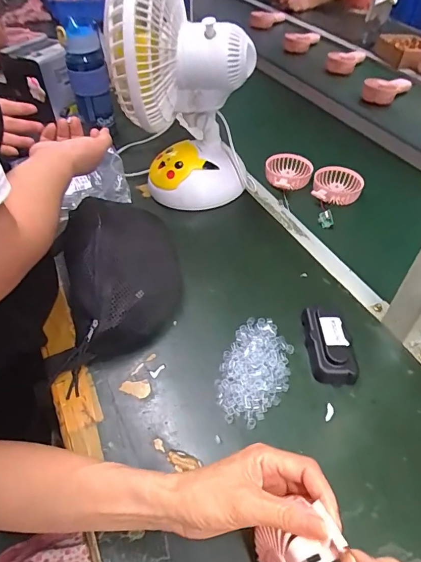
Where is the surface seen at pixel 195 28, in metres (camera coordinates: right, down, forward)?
(-0.020, -0.338, 0.544)

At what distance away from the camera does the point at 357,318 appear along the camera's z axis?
1.723 ft

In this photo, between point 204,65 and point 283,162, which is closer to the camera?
point 204,65

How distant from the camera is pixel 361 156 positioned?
1353 mm

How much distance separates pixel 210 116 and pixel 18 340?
0.44 meters

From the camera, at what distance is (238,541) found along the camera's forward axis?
0.35m

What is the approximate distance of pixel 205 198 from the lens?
2.225 ft

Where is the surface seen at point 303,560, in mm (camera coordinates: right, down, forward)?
(63, 188, 268)

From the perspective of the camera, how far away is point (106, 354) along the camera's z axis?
474 millimetres

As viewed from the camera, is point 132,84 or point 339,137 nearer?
point 132,84

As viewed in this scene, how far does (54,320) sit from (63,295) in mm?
41

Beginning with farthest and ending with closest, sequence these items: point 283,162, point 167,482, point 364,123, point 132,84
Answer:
point 364,123 > point 283,162 > point 132,84 > point 167,482

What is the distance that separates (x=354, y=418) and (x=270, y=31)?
5.340ft

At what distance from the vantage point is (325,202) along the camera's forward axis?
74.5 cm

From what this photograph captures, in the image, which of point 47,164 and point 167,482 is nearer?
point 167,482

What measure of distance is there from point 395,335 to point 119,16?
518 millimetres

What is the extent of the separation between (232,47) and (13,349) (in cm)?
47.4

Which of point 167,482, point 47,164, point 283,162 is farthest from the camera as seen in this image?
point 283,162

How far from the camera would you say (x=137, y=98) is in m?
0.53

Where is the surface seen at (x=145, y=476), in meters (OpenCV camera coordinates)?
(-0.053, 0.159, 0.323)

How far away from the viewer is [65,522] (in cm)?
33.4

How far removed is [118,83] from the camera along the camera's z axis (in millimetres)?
529

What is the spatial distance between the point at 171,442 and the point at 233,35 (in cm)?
52.0
